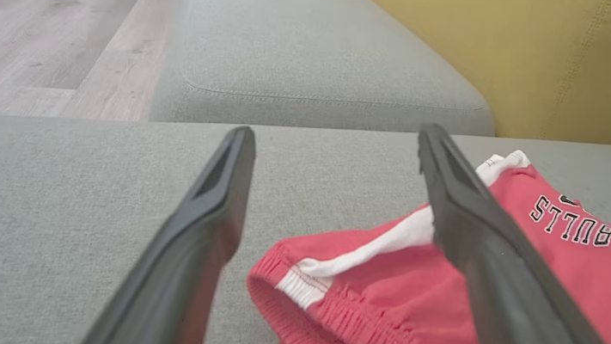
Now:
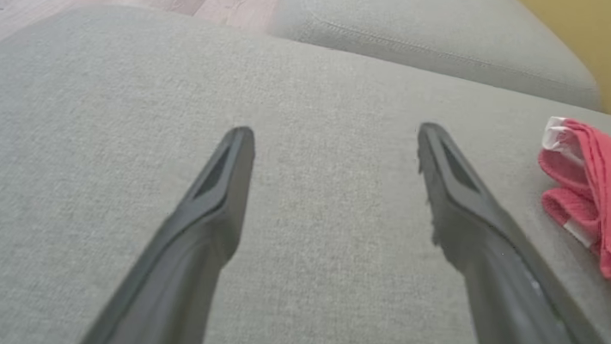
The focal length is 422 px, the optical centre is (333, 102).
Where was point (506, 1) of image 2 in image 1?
[394, 31]
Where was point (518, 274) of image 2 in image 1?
on the gripper
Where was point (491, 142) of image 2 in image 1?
[369, 212]
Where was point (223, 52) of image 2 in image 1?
[58, 162]
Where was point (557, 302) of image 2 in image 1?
on the gripper
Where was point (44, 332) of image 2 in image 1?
out of view
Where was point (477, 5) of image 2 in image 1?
[363, 43]
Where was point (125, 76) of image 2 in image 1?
out of view
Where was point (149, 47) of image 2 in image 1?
out of view
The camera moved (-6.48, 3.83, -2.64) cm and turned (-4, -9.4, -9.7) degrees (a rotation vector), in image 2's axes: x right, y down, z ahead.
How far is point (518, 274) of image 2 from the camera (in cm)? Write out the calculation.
Same point in image 1: it moves with the camera, so can't triangulate
Depth ≈ 6.5 cm
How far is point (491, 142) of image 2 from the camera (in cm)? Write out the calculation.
Same point in image 1: (369, 212)
Lens distortion: small
With the camera's turn undone = (369, 212) rotated by (4, 9.4, 9.7) degrees = (422, 194)
Disparity in x = 422 - 491 = -69 px
Pixels from centre = 422 - 333 = 89 px
Depth = (focal length · move right - pixels from centre · move ahead) / disparity = (422 · (-6.48) - 89 · (-2.64)) / (-69) = (-2734.56 - (-234.96)) / (-69) = -2499.6 / (-69) = 36.2 cm
